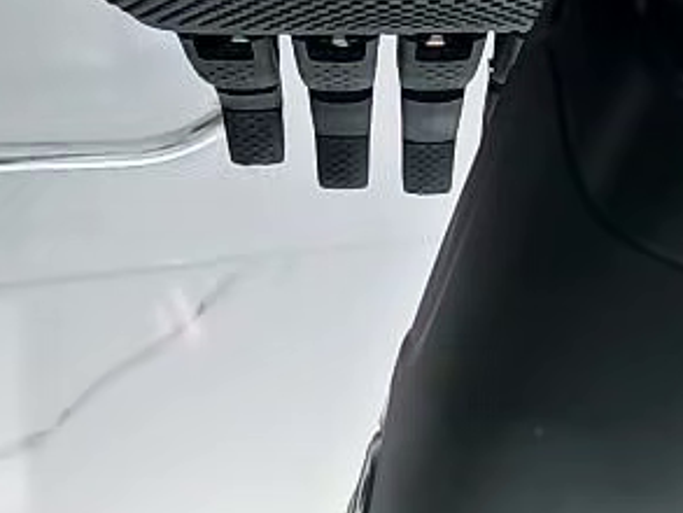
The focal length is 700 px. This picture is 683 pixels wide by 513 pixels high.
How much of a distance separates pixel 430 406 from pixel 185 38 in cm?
7.4

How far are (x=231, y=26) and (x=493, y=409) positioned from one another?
0.206 ft

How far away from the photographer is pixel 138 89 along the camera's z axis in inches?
22.83

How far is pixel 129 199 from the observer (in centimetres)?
62.0

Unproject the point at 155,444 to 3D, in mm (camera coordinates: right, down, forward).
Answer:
(-181, 181, 745)

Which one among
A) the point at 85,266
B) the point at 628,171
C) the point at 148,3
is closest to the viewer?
the point at 628,171

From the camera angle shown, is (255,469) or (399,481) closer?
(399,481)

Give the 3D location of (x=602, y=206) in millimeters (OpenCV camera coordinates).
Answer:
(24, -5, 63)

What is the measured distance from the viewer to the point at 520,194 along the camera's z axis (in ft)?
0.228

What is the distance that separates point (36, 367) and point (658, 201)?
670mm

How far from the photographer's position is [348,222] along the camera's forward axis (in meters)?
0.719

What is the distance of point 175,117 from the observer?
23.71 inches

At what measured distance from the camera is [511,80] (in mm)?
68

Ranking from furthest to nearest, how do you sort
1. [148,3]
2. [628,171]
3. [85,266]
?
1. [85,266]
2. [148,3]
3. [628,171]

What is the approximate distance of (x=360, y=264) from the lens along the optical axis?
748 mm

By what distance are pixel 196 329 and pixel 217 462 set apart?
16.6cm

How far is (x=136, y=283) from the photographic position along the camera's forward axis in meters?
0.658

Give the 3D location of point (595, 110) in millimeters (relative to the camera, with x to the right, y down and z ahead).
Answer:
(23, -13, 61)

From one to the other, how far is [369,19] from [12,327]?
610 millimetres

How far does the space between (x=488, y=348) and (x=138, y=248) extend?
598 millimetres

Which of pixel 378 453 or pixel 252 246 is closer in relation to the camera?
pixel 378 453

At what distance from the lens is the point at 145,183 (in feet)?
2.033

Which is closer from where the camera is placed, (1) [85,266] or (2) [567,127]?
(2) [567,127]
